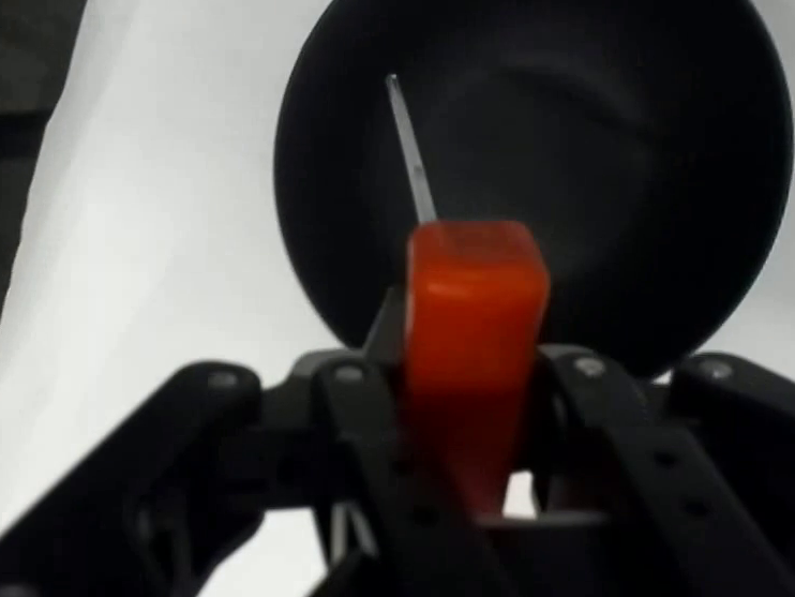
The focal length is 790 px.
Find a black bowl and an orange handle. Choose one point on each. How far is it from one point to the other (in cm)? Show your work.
Black bowl: at (654, 145), depth ≈ 31.2 cm
Orange handle: at (477, 298), depth ≈ 12.2 cm
Difference in the image plane ≈ 12.7 cm
Depth difference = 31.2 - 12.2 = 19.0 cm
Distance = √(difference in the image plane² + depth difference²) = √(12.7² + 19.0²) = 22.9 cm
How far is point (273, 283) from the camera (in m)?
0.379
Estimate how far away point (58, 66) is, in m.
1.396
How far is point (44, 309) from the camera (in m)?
0.440
